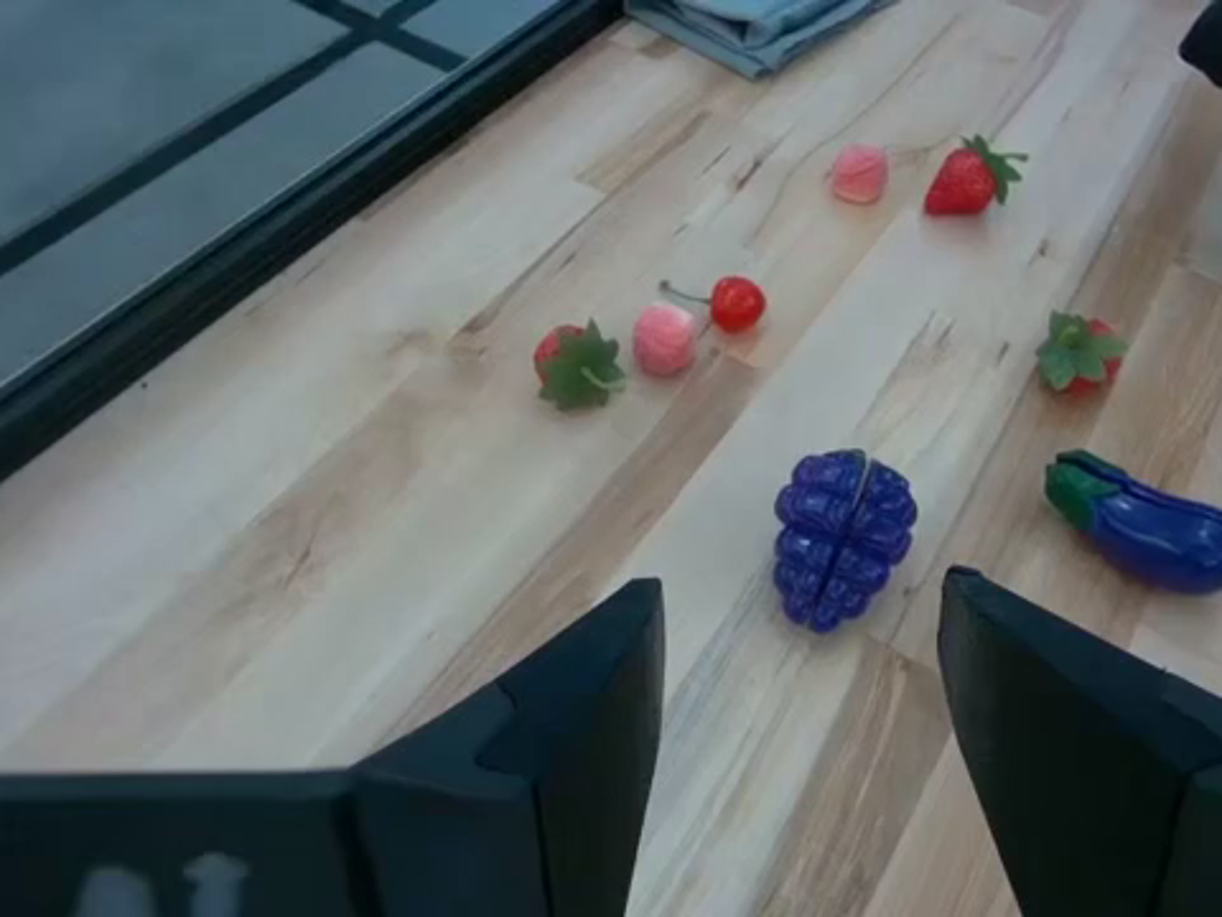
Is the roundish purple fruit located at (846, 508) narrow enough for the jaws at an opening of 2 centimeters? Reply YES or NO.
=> NO
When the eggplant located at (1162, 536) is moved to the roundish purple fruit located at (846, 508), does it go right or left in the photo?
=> left
